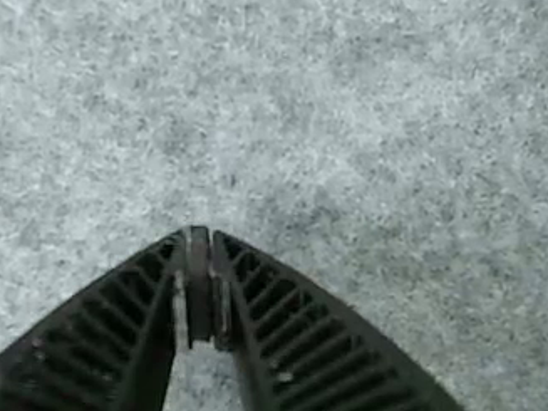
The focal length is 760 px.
From the viewpoint of this photo, the spot at (247, 284) is 0.114 m away.
A straight line from the spot at (247, 284) to the spot at (476, 15) would be 0.072 m long.
As the crow flies, the spot at (126, 54) to the spot at (332, 143) is 0.043 m.
The spot at (82, 4) and the spot at (470, 103) sit about 0.076 m from each other.
Looking through the camera, the spot at (126, 54) is about 0.140 m away.
